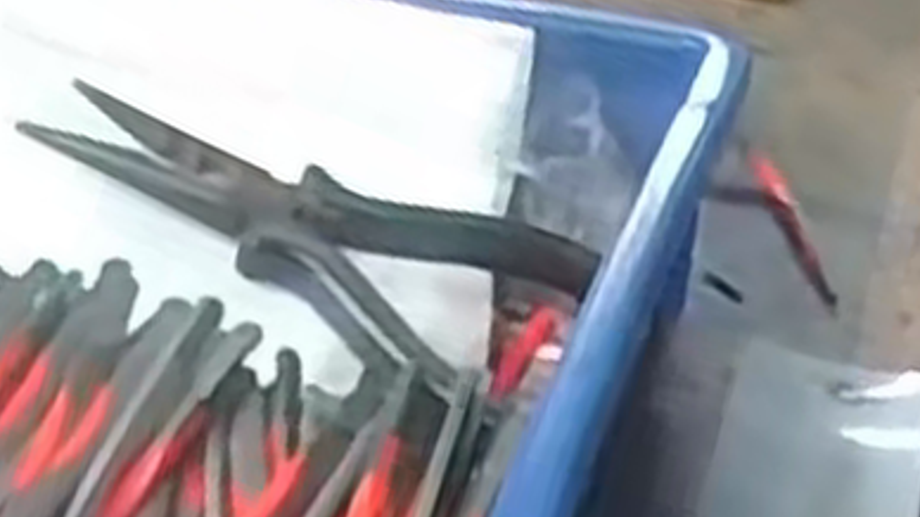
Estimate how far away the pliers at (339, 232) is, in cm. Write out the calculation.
Edges: (20, 128), (584, 302)
Real span across the view ≈ 15.0 cm
Apparent span = sqrt((584 - 20)^2 + (302 - 128)^2) = 590 px
Focal length ≈ 1880 px
Depth = focal length * real span / apparent span = 1880 * 15.0 / 590 = 47.8 cm
